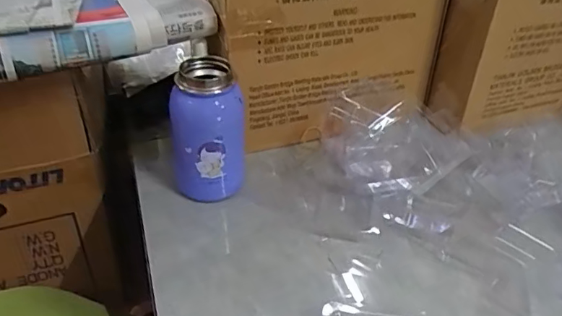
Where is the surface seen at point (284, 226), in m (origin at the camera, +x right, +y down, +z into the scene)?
(0.004, 0.071, 0.503)

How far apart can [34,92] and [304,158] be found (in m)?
0.315

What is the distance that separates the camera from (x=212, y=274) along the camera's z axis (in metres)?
0.449

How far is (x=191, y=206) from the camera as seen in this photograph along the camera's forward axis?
527mm

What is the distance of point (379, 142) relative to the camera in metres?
0.544

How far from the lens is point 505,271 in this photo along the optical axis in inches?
18.17

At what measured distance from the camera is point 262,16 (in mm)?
510

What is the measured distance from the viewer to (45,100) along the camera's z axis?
55.1cm

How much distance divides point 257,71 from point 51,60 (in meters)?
0.207

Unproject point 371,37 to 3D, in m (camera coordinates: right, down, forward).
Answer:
(0.110, -0.146, 0.579)

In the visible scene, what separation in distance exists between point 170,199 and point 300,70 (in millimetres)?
209

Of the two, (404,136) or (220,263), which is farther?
(404,136)

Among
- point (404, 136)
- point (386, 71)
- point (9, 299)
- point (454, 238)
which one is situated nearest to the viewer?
point (9, 299)

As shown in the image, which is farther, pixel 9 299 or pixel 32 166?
pixel 32 166

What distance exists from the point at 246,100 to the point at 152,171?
0.139m

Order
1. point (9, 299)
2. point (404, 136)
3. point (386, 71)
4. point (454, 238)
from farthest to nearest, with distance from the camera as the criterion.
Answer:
1. point (386, 71)
2. point (404, 136)
3. point (454, 238)
4. point (9, 299)

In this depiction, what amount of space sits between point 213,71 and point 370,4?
0.659 ft

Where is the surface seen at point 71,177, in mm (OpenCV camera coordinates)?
(-262, 24, 617)

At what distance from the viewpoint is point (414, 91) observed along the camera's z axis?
64.4 cm

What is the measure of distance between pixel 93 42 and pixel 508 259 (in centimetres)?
45.3

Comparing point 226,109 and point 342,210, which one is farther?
point 342,210

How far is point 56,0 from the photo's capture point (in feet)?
1.642

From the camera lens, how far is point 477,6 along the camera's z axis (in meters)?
0.562
